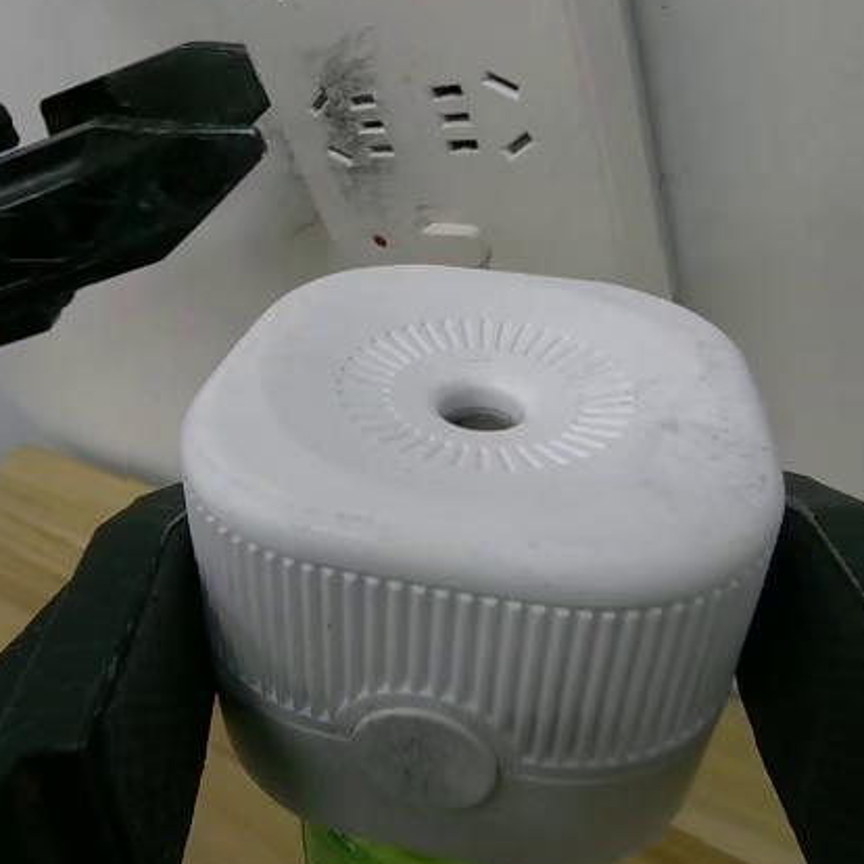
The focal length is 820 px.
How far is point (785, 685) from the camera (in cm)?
7.8
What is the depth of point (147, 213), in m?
0.16
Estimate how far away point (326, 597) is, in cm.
6.5
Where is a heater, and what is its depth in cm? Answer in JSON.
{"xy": [478, 512], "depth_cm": 6.5}
